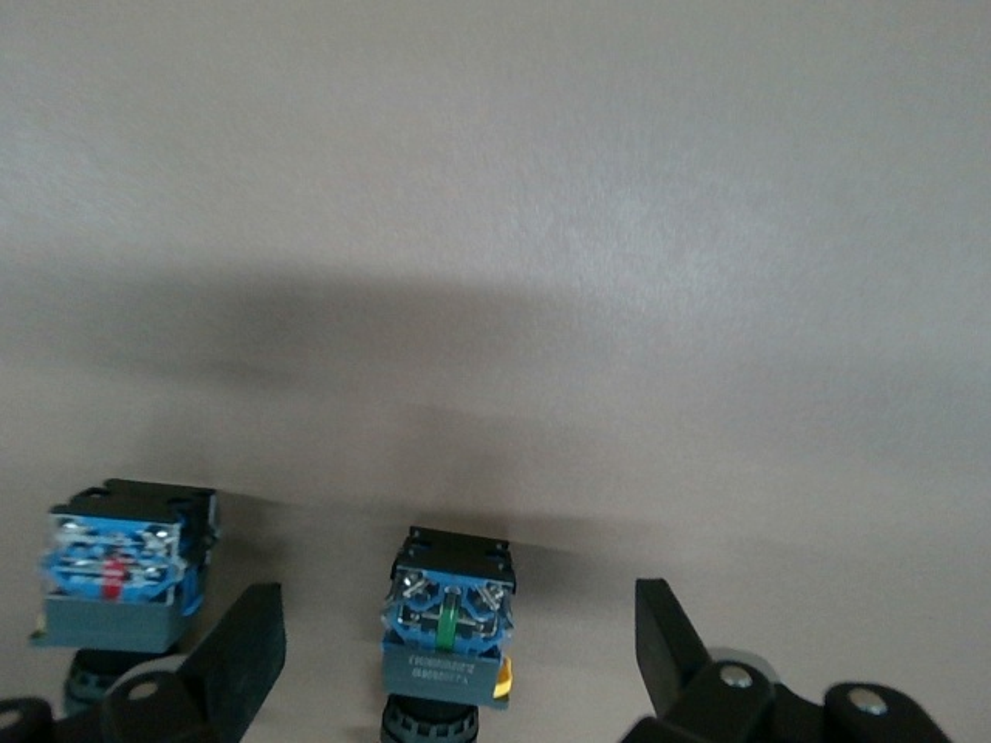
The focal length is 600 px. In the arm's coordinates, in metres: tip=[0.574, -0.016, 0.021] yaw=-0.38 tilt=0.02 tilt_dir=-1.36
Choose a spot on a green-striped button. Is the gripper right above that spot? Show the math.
Green-striped button: pixel (449, 626)
Spot straight below the gripper: (460, 581)
Gap right in the picture ≈ -0.004 m
Gap up in the picture ≈ -0.012 m
Picture right, in the arm's axes = (cos(yaw), sin(yaw)) = (cos(-0.38), sin(-0.38)) = (0.929, -0.371)
Picture up, in the arm's axes = (-sin(yaw), cos(yaw)) = (0.371, 0.929)
Move = gap right × picture right + gap up × picture up = -0.004 × (0.929, -0.371) + (-0.012) × (0.371, 0.929) = (-0.008, -0.010) m
New position = tip + move = (0.574, -0.016) + (-0.008, -0.010) = (0.566, -0.026) m
Length of the move = √((-0.008)² + (-0.010)²) = 0.013 m
Lined up (within 0.02 m)? 0.013 < 0.02, so yes
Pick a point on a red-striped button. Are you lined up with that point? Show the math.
Red-striped button: pixel (118, 575)
Spot straight below the gripper: (460, 581)
Gap right in the picture ≈ -0.093 m
Gap up in the picture ≈ 0.006 m
Picture right, in the arm's axes = (cos(yaw), sin(yaw)) = (cos(-0.38), sin(-0.38)) = (0.929, -0.371)
Picture up, in the arm's axes = (-sin(yaw), cos(yaw)) = (0.371, 0.929)
Move = gap right × picture right + gap up × picture up = -0.093 × (0.929, -0.371) + 0.006 × (0.371, 0.929) = (-0.084, 0.040) m
New position = tip + move = (0.574, -0.016) + (-0.084, 0.040) = (0.490, 0.024) m
Length of the move = √((-0.084)² + 0.040²) = 0.093 m
Lined up (within 0.02 m)? 0.093 ≥ 0.02, so no
